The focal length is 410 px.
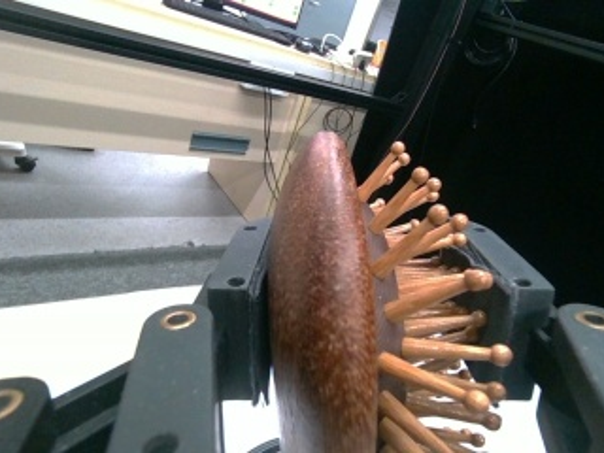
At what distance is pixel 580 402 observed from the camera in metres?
0.059

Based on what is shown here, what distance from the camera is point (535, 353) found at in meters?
0.076

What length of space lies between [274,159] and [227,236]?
35.6 cm

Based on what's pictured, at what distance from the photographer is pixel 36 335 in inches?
12.30

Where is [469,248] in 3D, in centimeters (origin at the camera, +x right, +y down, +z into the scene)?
(4.0, 0.5, 9.6)

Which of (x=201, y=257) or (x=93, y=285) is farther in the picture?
(x=201, y=257)

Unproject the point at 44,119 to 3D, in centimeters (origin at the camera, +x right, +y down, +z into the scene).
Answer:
(-70.0, -29.0, 113.9)

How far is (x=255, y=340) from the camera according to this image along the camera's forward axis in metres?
0.081

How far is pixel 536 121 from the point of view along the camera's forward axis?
3.824 feet

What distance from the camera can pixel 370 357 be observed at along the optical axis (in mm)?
65

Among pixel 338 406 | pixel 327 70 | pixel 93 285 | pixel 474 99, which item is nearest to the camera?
pixel 338 406

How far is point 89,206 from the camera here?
4.965 feet

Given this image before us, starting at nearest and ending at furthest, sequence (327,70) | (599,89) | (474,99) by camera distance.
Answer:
(599,89)
(474,99)
(327,70)

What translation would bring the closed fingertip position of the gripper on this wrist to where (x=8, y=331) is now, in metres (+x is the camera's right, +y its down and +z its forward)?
(-0.231, 0.070, 0.198)

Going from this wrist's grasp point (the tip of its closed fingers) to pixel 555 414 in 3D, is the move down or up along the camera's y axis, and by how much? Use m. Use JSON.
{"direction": "down", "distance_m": 0.026}

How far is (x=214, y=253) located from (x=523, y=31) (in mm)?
1208

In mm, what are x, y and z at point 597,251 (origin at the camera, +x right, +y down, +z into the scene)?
(795, 69, 1060)

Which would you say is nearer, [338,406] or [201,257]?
[338,406]

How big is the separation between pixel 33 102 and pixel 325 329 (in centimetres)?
130.1

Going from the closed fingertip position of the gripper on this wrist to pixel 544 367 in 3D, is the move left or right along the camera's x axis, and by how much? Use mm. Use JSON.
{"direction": "right", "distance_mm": 30}

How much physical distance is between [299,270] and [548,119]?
4.319ft

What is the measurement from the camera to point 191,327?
70mm

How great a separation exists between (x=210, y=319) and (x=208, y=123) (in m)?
1.375

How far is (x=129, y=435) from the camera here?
50 mm

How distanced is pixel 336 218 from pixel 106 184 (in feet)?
5.882

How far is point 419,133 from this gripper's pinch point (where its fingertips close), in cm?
130.2

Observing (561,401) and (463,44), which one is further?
(463,44)
